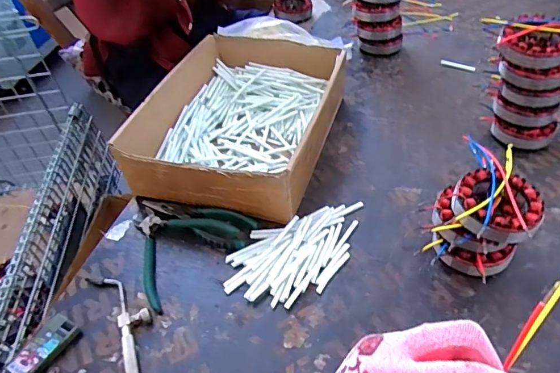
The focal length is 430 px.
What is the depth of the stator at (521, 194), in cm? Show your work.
Endpoints: (460, 208), (544, 208)
Actual span ≈ 8.7 cm
Span in the image = 544 - 460 = 84 px
Distance = focal length * actual span / span in the image = 430 * 8.7 / 84 = 44.5 cm
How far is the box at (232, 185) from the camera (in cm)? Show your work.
Endpoints: (110, 139), (312, 177)
Actual span ≈ 30.7 cm
Span in the image = sqrt((312 - 110)^2 + (177 - 139)^2) = 206 px
Distance = focal length * actual span / span in the image = 430 * 30.7 / 206 = 64.1 cm
